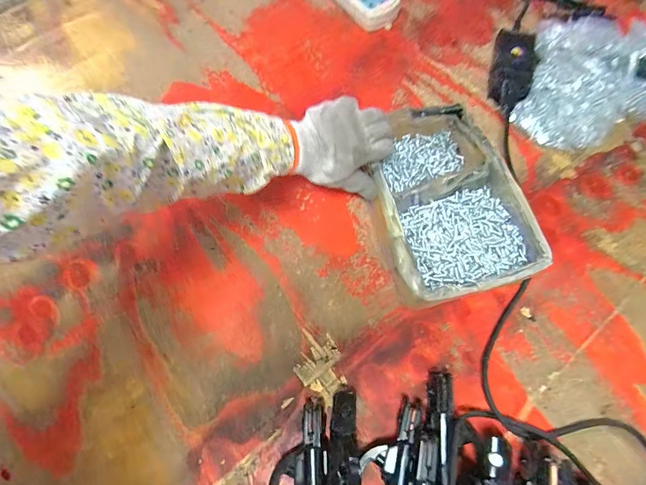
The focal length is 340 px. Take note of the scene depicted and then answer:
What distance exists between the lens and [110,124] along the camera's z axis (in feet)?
0.845

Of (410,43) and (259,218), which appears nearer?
(259,218)

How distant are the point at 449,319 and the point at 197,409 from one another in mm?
328

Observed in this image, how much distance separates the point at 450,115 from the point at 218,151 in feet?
1.092

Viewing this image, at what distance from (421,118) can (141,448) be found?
1.770 feet

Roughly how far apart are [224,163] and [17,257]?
6.77 inches

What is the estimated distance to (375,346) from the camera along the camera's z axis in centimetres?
42.7

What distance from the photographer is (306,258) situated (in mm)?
468

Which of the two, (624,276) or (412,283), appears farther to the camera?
(624,276)

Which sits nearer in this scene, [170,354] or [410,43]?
[170,354]

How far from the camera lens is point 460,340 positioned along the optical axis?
1.403ft

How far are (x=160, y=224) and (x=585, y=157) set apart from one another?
24.59 inches

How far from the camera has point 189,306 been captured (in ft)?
1.448

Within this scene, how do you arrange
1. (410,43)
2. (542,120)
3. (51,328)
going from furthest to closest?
1. (410,43)
2. (542,120)
3. (51,328)

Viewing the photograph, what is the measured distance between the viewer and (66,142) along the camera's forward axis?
0.743ft

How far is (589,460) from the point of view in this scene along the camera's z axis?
0.377 metres

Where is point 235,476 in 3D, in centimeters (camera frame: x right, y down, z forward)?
(-9.8, 26.2, 38.5)

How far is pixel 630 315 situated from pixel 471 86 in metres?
0.395

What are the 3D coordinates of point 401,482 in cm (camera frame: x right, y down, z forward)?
(8.0, 24.3, 34.9)

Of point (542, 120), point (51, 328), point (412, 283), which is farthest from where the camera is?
point (542, 120)

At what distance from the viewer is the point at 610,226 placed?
0.472 m

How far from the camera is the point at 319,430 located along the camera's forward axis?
15.00 inches

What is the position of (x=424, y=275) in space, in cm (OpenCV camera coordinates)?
(12.7, 4.1, 42.7)
